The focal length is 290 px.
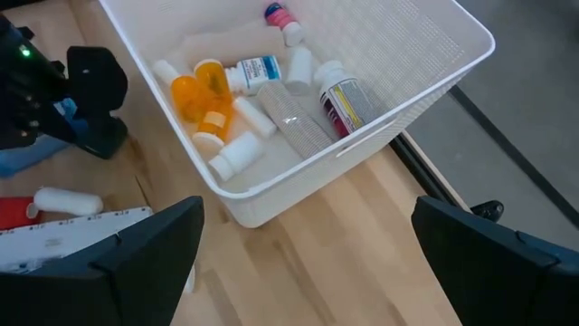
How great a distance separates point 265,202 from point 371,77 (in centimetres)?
28.4

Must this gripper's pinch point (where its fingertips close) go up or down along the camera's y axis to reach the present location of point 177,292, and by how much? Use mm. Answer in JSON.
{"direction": "down", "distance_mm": 20}

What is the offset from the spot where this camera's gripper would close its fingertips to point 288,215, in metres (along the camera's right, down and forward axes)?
(-0.010, 0.053, 0.301)

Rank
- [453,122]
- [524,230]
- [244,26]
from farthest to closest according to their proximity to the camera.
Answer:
[453,122], [524,230], [244,26]

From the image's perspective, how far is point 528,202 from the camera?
1463mm

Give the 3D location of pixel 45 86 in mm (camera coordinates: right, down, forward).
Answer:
(-253, -80, 305)

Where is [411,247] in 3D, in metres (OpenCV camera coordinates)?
(0.171, 0.117, 0.408)

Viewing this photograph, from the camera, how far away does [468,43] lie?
0.297 metres

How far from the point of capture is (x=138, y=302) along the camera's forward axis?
0.067 m

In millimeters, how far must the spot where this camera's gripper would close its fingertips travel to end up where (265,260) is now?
297

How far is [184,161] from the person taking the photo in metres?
0.427

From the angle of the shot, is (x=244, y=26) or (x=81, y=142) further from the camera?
(x=244, y=26)

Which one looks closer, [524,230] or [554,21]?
[524,230]

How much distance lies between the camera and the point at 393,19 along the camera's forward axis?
0.364m

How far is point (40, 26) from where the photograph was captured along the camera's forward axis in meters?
0.503

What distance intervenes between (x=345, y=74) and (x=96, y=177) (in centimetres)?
39.1

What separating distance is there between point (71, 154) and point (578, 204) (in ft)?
6.857

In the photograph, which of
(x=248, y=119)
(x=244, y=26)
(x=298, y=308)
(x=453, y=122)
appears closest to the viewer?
(x=298, y=308)

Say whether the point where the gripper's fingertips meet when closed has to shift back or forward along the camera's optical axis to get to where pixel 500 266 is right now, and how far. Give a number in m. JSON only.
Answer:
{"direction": "back", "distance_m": 0.039}

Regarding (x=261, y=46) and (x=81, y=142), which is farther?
(x=261, y=46)

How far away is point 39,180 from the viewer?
39.6 centimetres

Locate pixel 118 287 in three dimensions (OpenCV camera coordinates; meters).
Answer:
(-0.035, 0.026, 0.060)

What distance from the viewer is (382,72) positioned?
41.3cm

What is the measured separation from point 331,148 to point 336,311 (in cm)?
24.4

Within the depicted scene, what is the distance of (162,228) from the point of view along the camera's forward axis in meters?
0.077

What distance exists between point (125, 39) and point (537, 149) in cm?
203.1

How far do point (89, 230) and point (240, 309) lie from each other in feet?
0.677
